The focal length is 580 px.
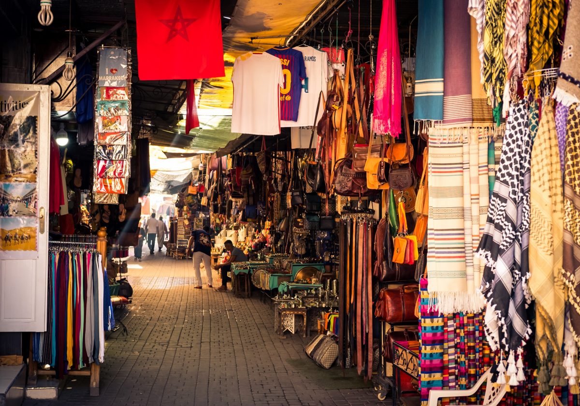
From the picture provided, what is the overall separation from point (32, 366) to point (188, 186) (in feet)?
65.5

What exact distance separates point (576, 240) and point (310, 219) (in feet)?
26.5

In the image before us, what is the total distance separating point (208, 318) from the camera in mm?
10719

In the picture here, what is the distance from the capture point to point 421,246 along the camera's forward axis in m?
5.22

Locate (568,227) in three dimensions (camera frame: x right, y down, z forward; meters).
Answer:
(1.23, 0.11, 2.55)

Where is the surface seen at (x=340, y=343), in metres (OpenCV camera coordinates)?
(0.59, 1.64, 6.71)

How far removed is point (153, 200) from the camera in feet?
140

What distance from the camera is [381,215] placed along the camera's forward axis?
6.46 metres

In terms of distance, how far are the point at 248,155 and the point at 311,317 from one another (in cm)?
513

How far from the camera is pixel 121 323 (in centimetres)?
938

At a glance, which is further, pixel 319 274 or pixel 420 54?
pixel 319 274

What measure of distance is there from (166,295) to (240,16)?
9492 millimetres

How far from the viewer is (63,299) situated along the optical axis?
228 inches

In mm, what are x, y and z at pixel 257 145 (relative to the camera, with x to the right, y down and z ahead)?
(-745, -1319, 13188)

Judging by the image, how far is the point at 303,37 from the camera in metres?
6.25

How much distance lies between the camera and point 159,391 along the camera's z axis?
6098 mm

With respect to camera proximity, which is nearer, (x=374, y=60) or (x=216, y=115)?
(x=374, y=60)

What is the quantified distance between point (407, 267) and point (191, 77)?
2817mm

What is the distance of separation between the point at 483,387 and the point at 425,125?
2.01 m

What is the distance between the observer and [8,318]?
559cm

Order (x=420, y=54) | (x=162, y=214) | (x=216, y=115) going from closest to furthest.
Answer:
(x=420, y=54)
(x=216, y=115)
(x=162, y=214)

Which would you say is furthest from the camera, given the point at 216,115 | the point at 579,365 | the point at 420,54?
the point at 216,115
